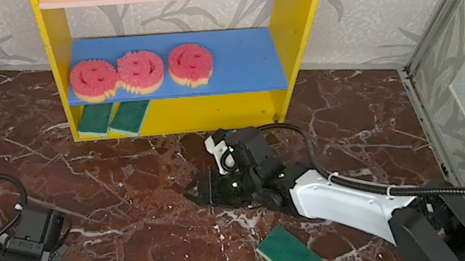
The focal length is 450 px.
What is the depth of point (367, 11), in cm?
115.4
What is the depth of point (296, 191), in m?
0.656
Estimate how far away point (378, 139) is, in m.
1.092
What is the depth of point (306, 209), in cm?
66.0
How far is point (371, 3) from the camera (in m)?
1.136
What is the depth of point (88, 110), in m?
1.114
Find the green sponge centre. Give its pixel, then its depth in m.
(126, 117), 1.097 m
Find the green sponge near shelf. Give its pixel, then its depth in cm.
(94, 120), 109.2 cm
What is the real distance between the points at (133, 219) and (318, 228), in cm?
39.1
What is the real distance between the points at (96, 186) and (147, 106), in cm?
23.7
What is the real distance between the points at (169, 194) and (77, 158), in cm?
23.8
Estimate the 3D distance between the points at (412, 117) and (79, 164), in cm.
83.6
